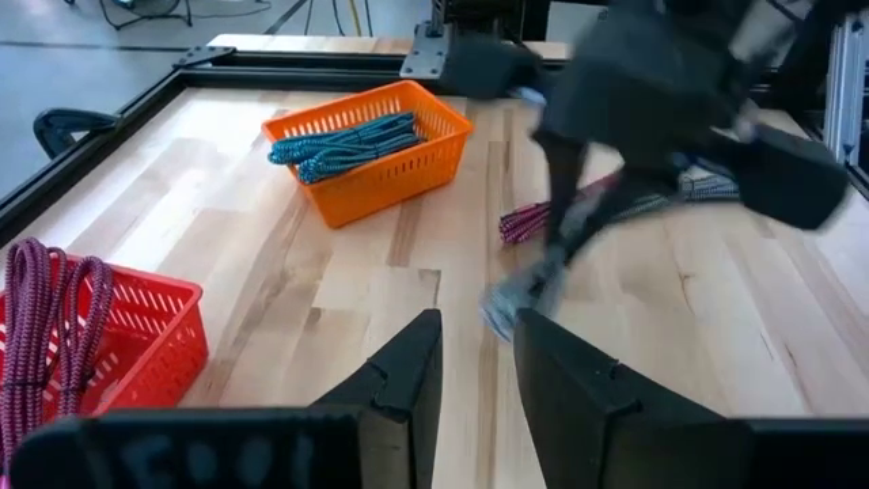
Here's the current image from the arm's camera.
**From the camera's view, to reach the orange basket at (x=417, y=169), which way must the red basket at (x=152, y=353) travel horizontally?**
right

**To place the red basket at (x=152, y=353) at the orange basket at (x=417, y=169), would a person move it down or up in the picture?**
up

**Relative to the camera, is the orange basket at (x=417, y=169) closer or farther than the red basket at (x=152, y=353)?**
farther

